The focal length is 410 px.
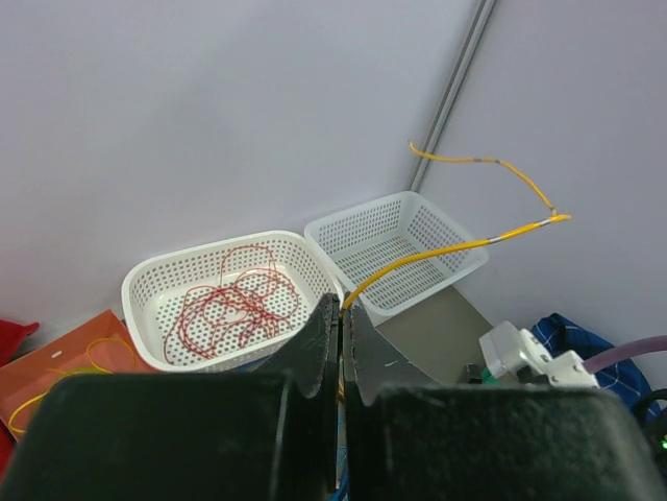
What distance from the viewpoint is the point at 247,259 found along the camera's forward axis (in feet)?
2.738

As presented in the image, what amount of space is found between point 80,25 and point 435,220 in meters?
0.761

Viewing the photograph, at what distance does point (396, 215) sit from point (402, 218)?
22 millimetres

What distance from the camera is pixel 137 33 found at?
1.570 feet

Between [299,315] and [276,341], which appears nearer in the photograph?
[276,341]

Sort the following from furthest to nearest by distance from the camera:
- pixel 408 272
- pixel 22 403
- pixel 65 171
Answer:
pixel 408 272 > pixel 22 403 > pixel 65 171

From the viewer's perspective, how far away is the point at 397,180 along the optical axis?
0.995 metres

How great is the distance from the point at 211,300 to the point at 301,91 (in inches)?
16.42

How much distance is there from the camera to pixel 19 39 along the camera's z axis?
42.2 cm

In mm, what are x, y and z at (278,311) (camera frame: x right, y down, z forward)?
(-117, 118, 795)

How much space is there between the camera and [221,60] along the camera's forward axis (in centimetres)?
55.6

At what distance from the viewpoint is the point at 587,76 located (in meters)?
0.650

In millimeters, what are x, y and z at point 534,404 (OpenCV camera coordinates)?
(16, 12, 32)

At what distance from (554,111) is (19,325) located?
37.73 inches

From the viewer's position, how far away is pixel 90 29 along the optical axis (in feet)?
1.478

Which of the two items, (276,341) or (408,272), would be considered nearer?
(276,341)

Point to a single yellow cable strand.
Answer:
[438, 251]

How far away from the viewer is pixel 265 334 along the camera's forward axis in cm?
75.2
